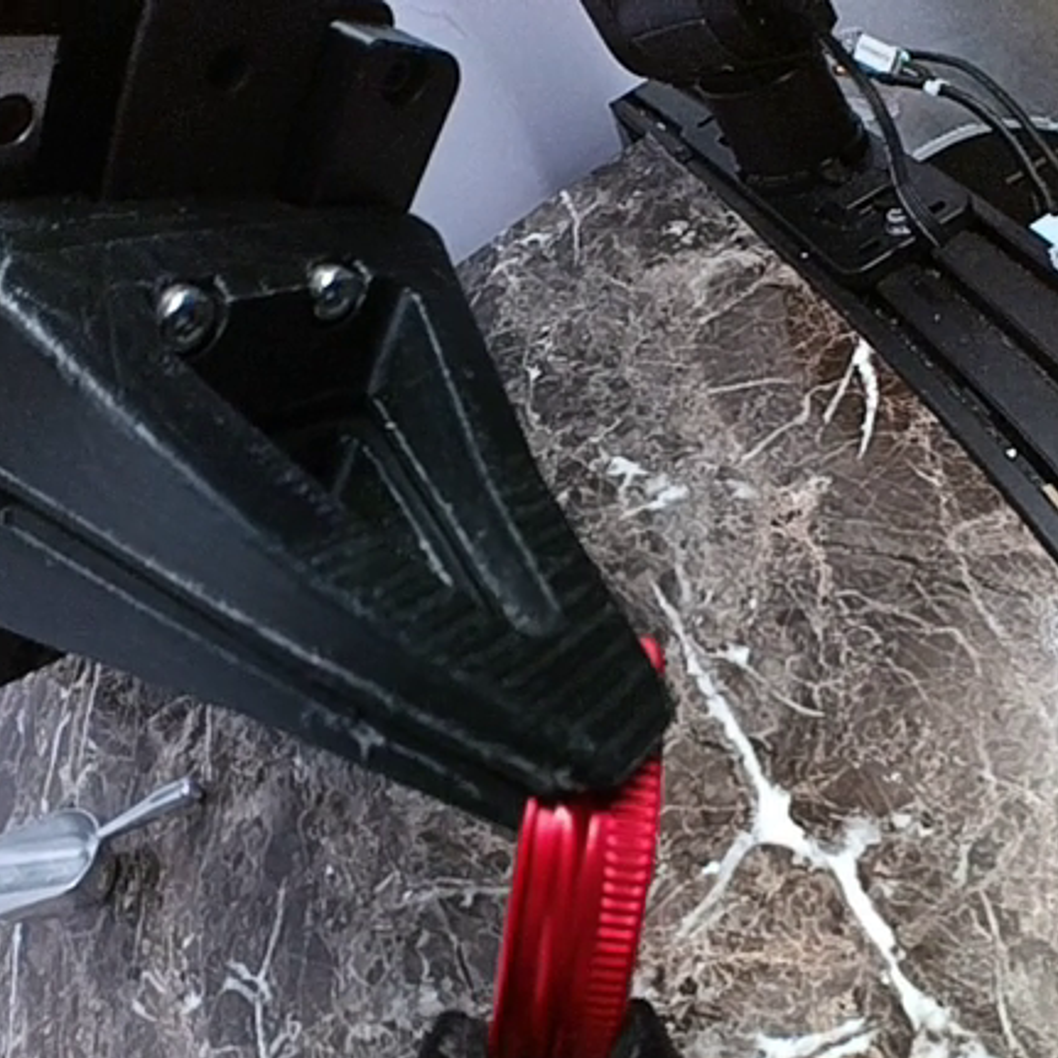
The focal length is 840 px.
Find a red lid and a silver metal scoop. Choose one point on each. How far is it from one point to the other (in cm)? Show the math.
Red lid: at (587, 848), depth ~ 7.7 cm
Silver metal scoop: at (42, 870), depth ~ 37.1 cm
Offset in the image plane ~ 28.3 cm
Depth offset = 37.1 - 7.7 = 29.4 cm
Total distance = sqrt(offset in the image plane**2 + depth offset**2) = sqrt(28.3**2 + 29.4**2) = 40.8 cm
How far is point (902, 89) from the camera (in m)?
0.35
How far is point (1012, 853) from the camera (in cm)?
18.8
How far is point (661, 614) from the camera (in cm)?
29.3
